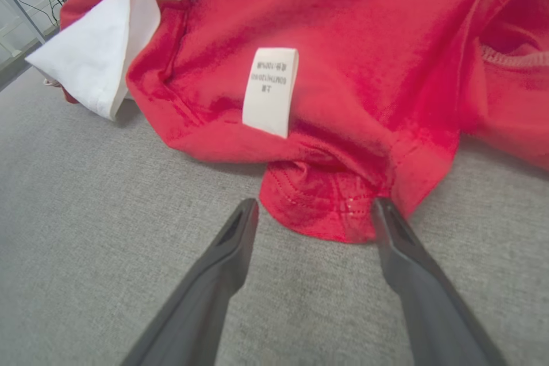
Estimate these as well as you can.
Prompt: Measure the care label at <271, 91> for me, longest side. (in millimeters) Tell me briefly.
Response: Along its longest axis, the care label at <271, 91> measures 31 millimeters.

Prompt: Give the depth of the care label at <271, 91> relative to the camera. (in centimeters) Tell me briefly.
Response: The care label at <271, 91> sits 10.7 centimeters from the camera.

